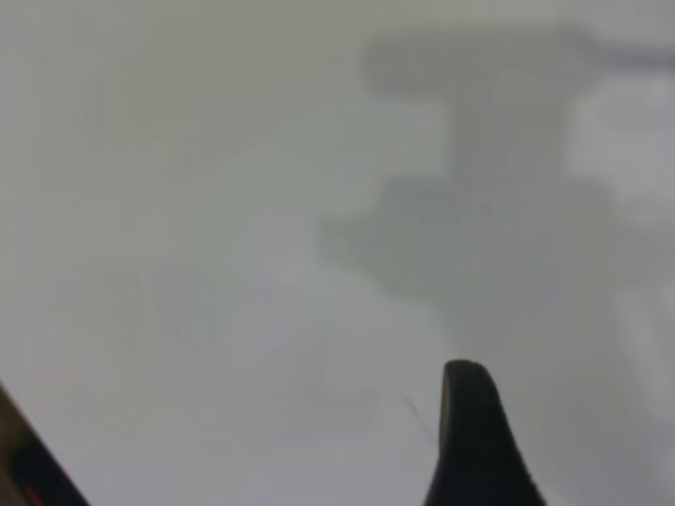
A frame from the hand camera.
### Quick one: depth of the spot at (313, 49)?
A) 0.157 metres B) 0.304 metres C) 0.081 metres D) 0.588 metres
B

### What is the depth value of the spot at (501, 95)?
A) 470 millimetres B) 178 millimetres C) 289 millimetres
C

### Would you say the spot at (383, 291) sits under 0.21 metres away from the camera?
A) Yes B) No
B

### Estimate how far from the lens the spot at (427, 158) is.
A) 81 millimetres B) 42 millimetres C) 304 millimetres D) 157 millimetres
C

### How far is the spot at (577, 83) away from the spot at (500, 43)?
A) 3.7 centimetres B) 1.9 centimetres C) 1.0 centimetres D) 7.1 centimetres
A

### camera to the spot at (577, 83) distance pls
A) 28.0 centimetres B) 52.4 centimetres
A

